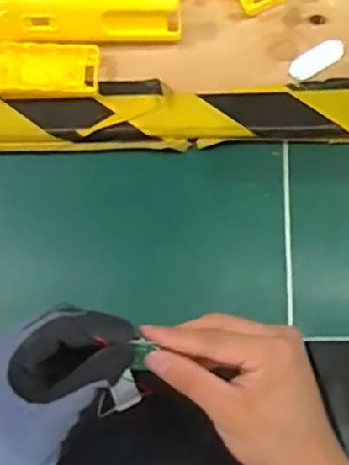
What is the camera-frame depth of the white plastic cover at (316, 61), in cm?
48.9
